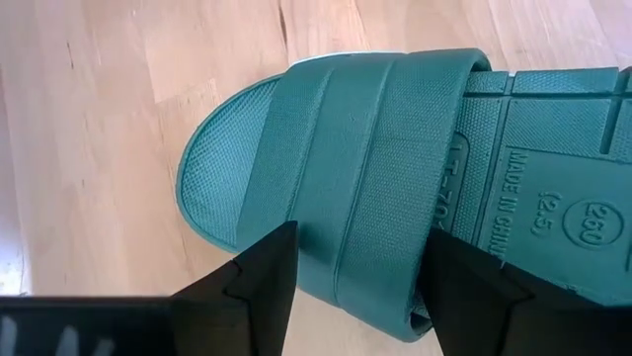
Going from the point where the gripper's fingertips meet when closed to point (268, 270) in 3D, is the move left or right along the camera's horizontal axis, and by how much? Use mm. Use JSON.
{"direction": "left", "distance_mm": 21}

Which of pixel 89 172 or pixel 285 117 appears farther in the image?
pixel 89 172

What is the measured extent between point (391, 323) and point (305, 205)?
0.153ft

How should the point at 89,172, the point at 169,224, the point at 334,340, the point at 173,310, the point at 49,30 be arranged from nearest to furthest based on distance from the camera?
the point at 173,310 < the point at 334,340 < the point at 169,224 < the point at 89,172 < the point at 49,30

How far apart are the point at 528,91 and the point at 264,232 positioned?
98 mm

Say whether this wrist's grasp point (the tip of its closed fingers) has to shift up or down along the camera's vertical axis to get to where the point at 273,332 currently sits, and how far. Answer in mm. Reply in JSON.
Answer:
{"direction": "down", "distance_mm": 18}

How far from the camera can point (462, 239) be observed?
87mm

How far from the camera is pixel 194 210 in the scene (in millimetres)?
161

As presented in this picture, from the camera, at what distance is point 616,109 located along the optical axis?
0.085 m

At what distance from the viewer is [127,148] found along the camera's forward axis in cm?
20.9

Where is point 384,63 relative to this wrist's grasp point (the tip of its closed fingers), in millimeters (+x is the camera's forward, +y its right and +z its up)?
(4, 13, 61)

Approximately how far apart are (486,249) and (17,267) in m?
0.296

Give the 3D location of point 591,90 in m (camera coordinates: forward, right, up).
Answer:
(0.088, 0.076, 0.025)

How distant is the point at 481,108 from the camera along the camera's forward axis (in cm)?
9.7

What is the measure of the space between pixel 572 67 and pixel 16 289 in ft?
1.181

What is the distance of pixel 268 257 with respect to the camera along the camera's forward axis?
77 millimetres

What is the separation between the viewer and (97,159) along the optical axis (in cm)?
21.5

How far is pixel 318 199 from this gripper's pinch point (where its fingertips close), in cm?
1.7

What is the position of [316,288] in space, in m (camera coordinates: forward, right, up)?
(0.112, -0.001, -0.037)

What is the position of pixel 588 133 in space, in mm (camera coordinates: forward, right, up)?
(86, 74, 13)

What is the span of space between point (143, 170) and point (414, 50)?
0.177m

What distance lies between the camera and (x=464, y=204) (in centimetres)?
9.6

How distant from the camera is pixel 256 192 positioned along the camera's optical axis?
12.5 centimetres

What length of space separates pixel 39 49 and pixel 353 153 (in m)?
0.278

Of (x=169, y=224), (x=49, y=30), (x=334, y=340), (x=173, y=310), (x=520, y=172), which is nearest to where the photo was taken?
(x=173, y=310)

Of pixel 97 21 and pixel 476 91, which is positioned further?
pixel 97 21

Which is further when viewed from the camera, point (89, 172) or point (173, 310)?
point (89, 172)
